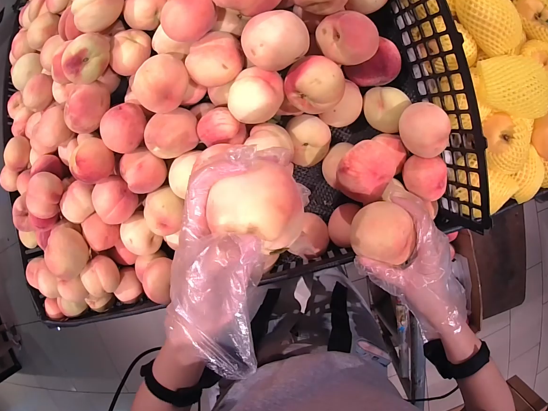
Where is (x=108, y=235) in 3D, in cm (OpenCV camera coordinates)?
(-25.7, 4.1, 39.7)

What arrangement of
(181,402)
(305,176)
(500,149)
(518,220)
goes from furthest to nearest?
(518,220), (305,176), (500,149), (181,402)

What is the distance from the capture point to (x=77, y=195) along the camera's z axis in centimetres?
37.3

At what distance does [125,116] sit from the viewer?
0.319 meters

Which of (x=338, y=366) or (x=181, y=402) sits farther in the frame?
(x=338, y=366)

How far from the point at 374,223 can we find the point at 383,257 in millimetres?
35

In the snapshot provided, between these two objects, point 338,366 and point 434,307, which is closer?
point 434,307

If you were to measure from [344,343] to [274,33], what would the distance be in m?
0.403

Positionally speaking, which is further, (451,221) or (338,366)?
(451,221)

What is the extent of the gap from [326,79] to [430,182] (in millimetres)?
184

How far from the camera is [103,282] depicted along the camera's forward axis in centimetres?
39.5

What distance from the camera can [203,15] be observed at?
0.253 meters

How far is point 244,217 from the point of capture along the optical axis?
184 millimetres

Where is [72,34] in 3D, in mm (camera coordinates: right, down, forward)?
(-304, -262, 302)

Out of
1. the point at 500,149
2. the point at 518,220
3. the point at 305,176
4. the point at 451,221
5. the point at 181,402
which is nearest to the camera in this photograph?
the point at 181,402

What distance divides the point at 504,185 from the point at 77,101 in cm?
58.1

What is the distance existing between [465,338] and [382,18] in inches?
17.39

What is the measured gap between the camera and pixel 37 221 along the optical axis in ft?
1.205

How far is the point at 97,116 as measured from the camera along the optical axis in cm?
33.6

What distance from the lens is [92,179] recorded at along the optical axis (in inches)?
13.24

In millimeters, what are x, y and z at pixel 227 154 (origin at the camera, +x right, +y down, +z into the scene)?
(-30, -33, 185)

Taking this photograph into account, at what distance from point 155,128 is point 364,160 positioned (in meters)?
0.254

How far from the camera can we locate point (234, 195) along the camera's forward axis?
186mm
